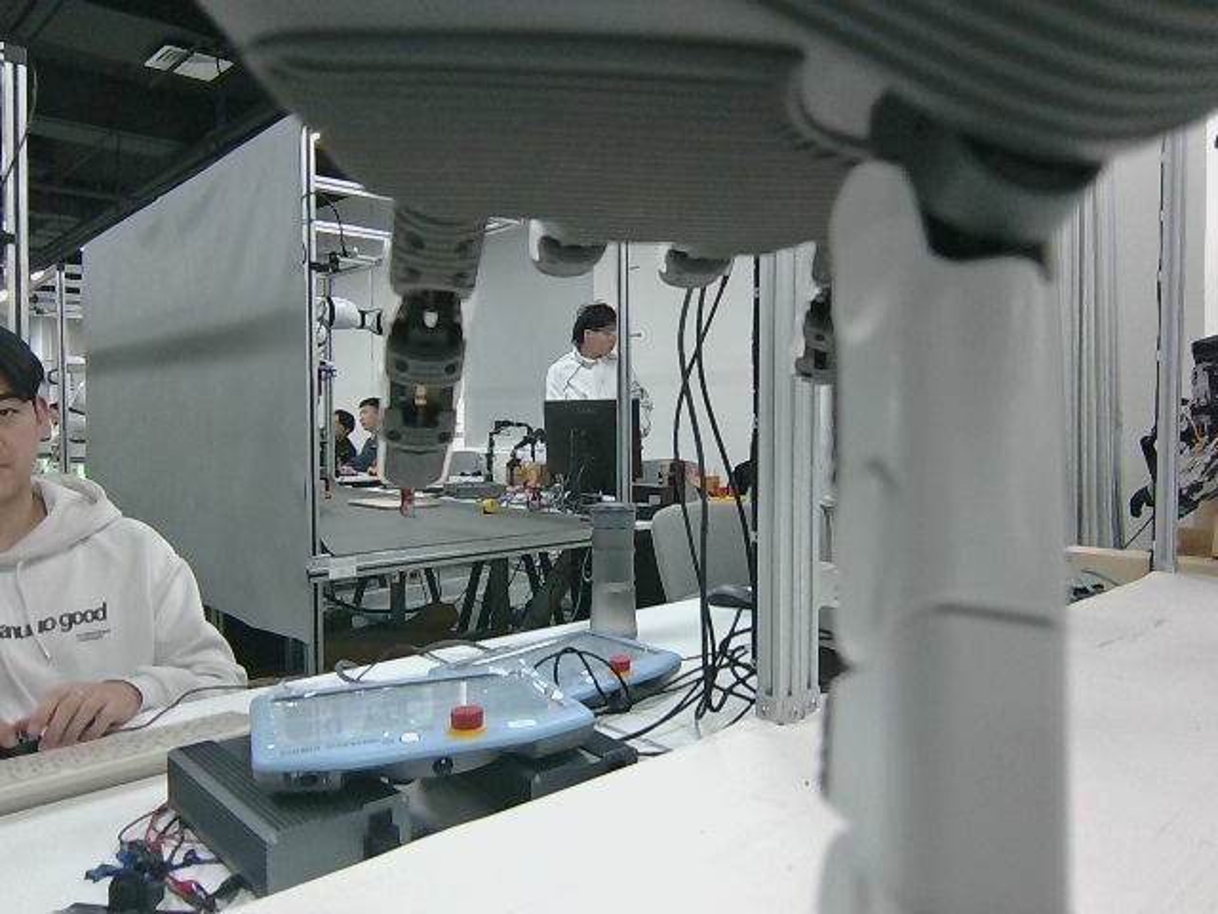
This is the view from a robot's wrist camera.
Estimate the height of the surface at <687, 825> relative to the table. 0.0 cm
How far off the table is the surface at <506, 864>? 0.0 cm
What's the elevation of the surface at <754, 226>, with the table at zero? 32.8 cm
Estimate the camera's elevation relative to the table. 30.6 cm
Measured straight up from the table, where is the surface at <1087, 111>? 33.1 cm
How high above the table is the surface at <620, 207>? 33.0 cm
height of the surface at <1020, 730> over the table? 28.0 cm
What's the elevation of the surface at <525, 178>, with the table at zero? 33.2 cm
